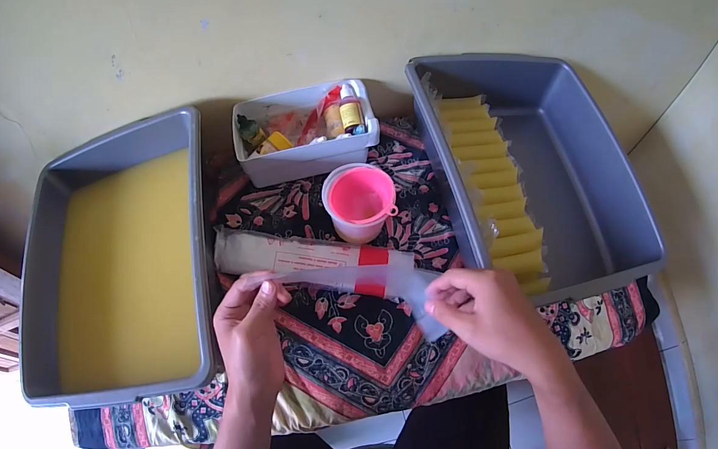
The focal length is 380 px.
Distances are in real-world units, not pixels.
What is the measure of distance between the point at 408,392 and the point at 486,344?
184mm

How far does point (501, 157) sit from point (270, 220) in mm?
356

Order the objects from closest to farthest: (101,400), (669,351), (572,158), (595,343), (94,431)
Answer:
(101,400) < (94,431) < (595,343) < (572,158) < (669,351)

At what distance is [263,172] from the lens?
517 millimetres

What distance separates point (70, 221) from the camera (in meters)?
0.491

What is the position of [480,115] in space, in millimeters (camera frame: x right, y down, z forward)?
(198, -185, 584)

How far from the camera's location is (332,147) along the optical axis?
1.688ft

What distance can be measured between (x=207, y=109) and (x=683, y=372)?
53.04 inches

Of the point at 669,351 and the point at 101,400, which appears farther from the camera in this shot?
the point at 669,351

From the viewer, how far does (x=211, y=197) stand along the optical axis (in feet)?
1.810

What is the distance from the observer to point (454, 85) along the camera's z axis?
58.1cm

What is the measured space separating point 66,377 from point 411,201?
56.1 cm

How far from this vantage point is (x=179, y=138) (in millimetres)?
496

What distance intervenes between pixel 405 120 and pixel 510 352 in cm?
43.8

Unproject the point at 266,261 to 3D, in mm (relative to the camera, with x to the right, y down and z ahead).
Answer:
(-123, 48, 487)

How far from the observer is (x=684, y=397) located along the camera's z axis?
71.1cm

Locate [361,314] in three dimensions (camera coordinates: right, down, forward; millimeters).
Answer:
(4, 117, 483)

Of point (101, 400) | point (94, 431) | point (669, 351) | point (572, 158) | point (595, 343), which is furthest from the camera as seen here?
point (669, 351)

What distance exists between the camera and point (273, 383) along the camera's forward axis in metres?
0.340

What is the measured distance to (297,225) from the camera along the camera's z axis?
536 millimetres

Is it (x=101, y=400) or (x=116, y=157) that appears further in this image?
(x=116, y=157)

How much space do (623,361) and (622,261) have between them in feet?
1.755
